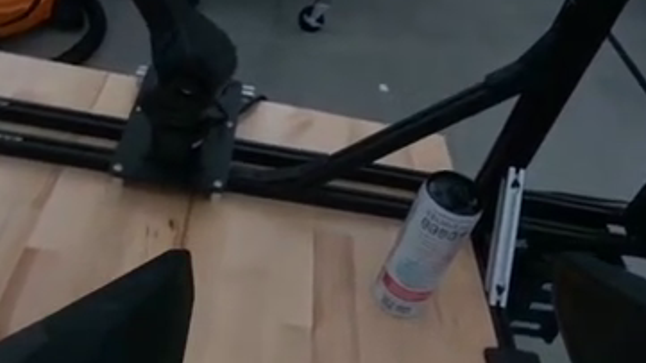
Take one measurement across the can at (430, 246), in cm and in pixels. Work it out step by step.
True span: about 5.3 cm
Endpoints: (401, 231), (453, 258)
Span in pixels = sqrt((453 - 401)^2 + (258 - 231)^2) = 59 px
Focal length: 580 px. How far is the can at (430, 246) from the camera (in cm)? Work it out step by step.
Distance from the camera = focal length * true span / span in pixels = 580 * 5.3 / 59 = 52.1 cm
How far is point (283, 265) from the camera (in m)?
0.607
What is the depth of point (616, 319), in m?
0.088
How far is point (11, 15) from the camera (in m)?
2.045
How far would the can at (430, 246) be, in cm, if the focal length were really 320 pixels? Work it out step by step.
Distance from the camera = focal length * true span / span in pixels = 320 * 5.3 / 59 = 28.7 cm
